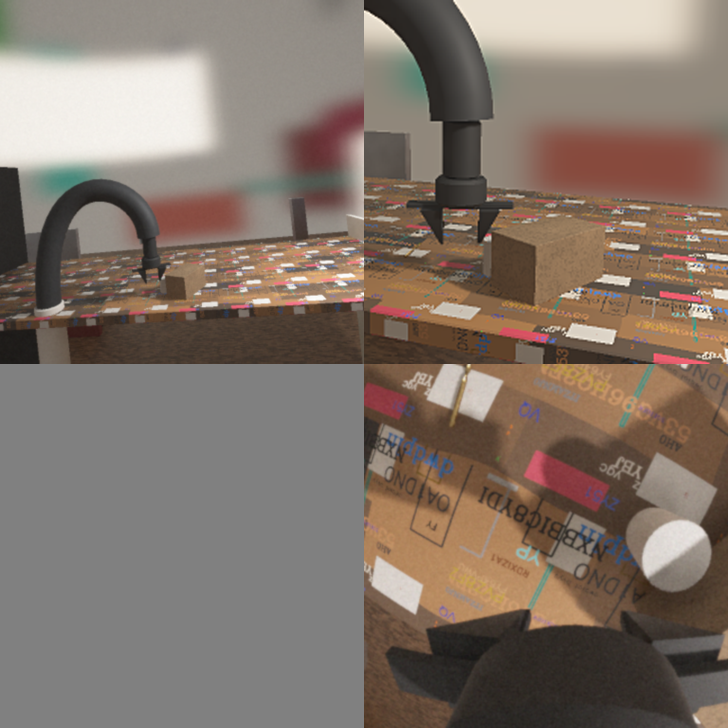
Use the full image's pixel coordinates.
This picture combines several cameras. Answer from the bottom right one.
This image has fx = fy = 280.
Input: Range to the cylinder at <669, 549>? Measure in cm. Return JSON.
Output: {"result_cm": 11.9}
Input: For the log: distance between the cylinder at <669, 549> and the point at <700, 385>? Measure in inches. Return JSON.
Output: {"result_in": 4.4}
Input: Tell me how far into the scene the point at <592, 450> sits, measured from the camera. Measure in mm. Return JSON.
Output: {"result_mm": 157}
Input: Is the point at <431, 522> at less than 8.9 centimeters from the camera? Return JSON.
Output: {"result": false}
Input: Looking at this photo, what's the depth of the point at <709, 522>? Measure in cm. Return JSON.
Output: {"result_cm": 15.8}
